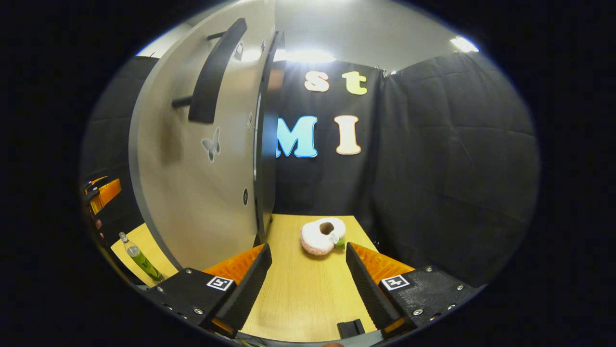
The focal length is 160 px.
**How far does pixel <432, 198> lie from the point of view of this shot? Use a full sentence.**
Pixel <432, 198> sits 53.9 centimeters from the camera.

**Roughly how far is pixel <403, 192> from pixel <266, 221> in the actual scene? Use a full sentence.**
The 3D distance between pixel <403, 192> and pixel <266, 221> comes to 68.8 centimeters.

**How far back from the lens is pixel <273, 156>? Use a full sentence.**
Pixel <273, 156> lies at roughly 61.1 centimeters from the camera.

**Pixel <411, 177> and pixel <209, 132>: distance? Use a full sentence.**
Pixel <411, 177> and pixel <209, 132> sit about 83.5 centimeters from each other.

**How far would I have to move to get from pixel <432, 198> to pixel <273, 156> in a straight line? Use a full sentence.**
The estimated distance from pixel <273, 156> to pixel <432, 198> is 75.5 centimeters.

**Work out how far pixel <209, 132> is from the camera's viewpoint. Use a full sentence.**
Pixel <209, 132> lies at roughly 14.5 centimeters from the camera.

